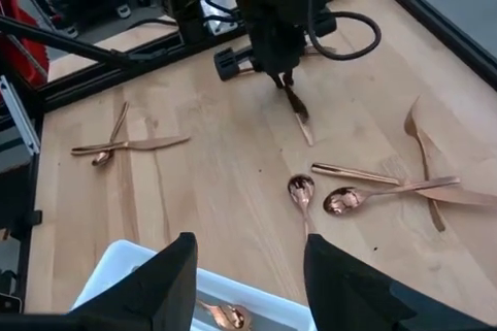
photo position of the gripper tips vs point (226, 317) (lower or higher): Higher.
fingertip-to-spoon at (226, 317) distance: 29.4 cm.
